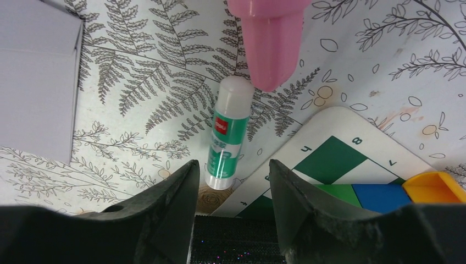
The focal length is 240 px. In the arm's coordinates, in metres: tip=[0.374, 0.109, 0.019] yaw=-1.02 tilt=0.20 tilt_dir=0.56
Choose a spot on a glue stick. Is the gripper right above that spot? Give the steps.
Glue stick: at (232, 113)
Where the gripper would land: (233, 163)
Offset right in the image: about 0.000 m
Offset up in the image: about 0.038 m
Image right, in the arm's axes = (cos(yaw), sin(yaw)) = (cos(-1.02), sin(-1.02)) = (0.523, -0.852)
Image up, in the arm's axes = (-sin(yaw), cos(yaw)) = (0.852, 0.523)
Move = offset right * image right + offset up * image up = 0.000 * (0.523, -0.852) + 0.038 * (0.852, 0.523) = (0.032, 0.020) m
New position = tip + move = (0.374, 0.109) + (0.032, 0.020) = (0.406, 0.129) m
Length of the move = sqrt(0.032^2 + 0.020^2) = 0.038 m
Lined up (within 0.02 m)? 0.038 >= 0.02, so no
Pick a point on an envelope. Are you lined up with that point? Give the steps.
Envelope: at (41, 31)
Where the gripper would land: (233, 163)
Offset right in the image: about -0.092 m
Offset up in the image: about 0.076 m
Image right, in the arm's axes = (cos(yaw), sin(yaw)) = (cos(-1.02), sin(-1.02)) = (0.523, -0.852)
Image up, in the arm's axes = (-sin(yaw), cos(yaw)) = (0.852, 0.523)
Move = offset right * image right + offset up * image up = -0.092 * (0.523, -0.852) + 0.076 * (0.852, 0.523) = (0.017, 0.118) m
New position = tip + move = (0.374, 0.109) + (0.017, 0.118) = (0.391, 0.227) m
Length of the move = sqrt(0.017^2 + 0.118^2) = 0.119 m
Lined up (within 0.02 m)? 0.119 >= 0.02, so no
